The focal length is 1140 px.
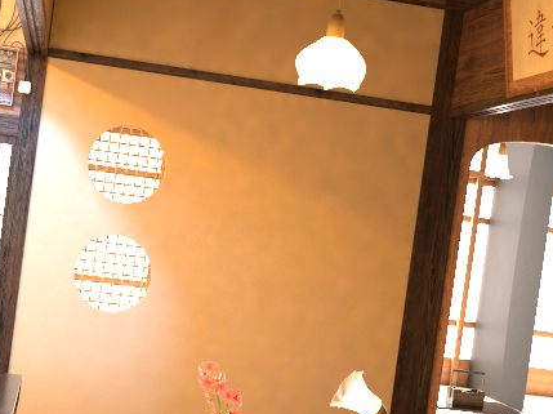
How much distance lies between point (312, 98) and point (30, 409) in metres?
2.30

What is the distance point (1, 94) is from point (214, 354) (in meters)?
1.81

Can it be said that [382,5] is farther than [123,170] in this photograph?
No

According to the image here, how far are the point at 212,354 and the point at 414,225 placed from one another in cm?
135

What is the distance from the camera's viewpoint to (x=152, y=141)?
17.1m

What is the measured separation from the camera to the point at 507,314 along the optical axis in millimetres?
10282

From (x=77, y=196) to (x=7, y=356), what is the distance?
0.94 meters

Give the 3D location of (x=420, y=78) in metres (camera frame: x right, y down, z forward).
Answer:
(0.81, -0.72, 6.49)

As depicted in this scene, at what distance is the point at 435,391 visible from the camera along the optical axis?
6.51 m

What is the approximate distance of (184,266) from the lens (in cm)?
624

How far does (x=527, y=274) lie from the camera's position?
9968 millimetres

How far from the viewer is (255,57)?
6317 mm

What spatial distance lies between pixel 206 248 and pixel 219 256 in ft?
0.27

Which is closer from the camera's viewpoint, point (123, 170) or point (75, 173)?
point (75, 173)

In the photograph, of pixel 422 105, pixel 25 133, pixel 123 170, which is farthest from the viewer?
pixel 123 170

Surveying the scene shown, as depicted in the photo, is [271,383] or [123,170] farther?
[123,170]

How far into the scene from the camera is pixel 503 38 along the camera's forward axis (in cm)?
587

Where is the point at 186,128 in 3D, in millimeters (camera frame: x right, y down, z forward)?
(-493, -427, 6247)

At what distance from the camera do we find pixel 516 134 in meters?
6.60

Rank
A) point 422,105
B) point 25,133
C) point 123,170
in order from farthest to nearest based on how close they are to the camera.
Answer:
point 123,170
point 422,105
point 25,133

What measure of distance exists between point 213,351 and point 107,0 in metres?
1.99

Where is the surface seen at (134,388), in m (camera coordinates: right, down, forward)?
(-0.78, 1.00, 6.20)

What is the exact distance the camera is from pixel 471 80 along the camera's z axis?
6.26 m
